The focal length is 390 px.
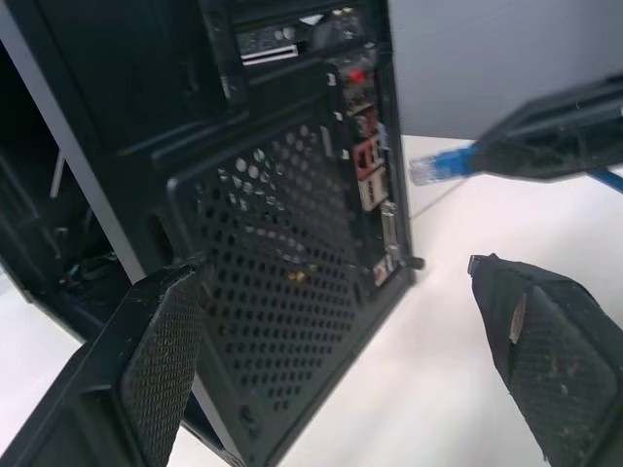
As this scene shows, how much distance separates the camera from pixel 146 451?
2.47 inches

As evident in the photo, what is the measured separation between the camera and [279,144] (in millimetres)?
169

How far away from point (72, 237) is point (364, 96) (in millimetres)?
351

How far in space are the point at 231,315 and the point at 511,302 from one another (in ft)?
0.377

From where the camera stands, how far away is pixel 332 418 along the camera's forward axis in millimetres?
228

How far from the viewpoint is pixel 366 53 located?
0.212 metres

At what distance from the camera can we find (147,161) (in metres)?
0.126

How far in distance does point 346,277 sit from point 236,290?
8.5 centimetres

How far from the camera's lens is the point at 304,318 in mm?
204

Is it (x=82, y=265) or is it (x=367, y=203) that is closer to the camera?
(x=367, y=203)

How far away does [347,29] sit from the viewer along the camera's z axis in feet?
0.681

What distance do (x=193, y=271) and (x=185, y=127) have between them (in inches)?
2.61

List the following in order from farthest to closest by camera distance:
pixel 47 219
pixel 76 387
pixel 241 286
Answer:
pixel 47 219, pixel 241 286, pixel 76 387

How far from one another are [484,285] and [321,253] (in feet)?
0.390

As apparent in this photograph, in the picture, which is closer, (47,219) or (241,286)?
(241,286)

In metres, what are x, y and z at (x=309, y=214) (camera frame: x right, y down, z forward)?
(-0.001, -0.011, 0.193)

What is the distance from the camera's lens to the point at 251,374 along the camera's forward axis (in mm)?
179

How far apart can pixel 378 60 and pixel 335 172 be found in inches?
2.91

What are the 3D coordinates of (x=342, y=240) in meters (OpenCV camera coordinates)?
(0.017, 0.003, 0.220)

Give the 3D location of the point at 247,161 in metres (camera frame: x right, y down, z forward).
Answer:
(-0.026, -0.031, 0.157)

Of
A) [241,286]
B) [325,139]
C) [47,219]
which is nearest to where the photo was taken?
[241,286]

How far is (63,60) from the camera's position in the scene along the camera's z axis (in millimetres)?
104

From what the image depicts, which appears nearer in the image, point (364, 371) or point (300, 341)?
point (300, 341)
